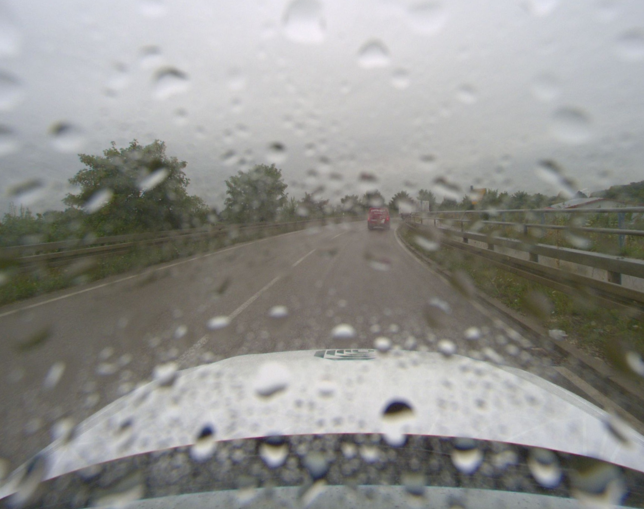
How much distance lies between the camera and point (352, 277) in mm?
8668

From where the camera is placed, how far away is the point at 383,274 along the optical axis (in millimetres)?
9087

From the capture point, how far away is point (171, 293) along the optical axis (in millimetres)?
7286

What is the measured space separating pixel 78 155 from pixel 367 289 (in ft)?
50.2

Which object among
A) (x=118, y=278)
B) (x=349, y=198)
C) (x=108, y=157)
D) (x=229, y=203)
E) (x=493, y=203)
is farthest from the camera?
(x=349, y=198)

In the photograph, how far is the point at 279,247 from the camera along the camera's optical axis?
1638 cm

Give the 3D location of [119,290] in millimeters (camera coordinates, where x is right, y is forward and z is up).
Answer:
(-4076, 7777, -679)

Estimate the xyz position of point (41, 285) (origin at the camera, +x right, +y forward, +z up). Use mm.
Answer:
(-5353, 7416, -554)

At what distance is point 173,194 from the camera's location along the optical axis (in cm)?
1716

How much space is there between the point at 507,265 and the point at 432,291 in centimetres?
145

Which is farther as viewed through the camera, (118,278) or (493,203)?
(493,203)

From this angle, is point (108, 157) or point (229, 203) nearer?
point (108, 157)

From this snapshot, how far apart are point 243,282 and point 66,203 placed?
1431 centimetres

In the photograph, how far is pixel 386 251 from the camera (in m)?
14.3

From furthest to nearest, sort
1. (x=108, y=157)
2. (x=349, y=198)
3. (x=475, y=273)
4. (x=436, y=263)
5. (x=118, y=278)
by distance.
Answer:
(x=349, y=198), (x=108, y=157), (x=436, y=263), (x=118, y=278), (x=475, y=273)

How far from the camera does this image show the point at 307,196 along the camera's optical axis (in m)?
50.3

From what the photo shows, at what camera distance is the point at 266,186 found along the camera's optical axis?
107ft

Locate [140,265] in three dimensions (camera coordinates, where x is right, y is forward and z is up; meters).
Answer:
(-4.97, 10.46, -0.25)

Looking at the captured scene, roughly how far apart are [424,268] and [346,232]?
17.2m

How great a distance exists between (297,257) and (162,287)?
5.16 m

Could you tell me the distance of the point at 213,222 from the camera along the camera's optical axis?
20688 millimetres

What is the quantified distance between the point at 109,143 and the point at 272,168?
703 inches

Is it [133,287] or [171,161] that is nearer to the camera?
[133,287]
